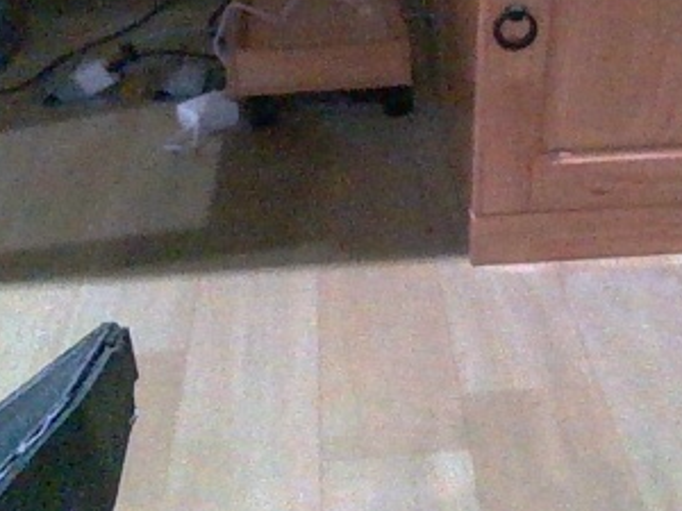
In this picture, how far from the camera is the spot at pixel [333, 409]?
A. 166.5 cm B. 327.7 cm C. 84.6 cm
C
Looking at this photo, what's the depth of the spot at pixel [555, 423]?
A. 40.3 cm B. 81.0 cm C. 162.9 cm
B
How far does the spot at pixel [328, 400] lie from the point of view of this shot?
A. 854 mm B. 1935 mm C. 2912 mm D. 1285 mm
A
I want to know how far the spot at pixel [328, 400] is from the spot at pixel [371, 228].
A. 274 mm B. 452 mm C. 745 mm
A
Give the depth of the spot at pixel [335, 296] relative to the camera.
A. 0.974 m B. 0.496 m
A
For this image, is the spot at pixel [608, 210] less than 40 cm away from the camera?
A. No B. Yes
A
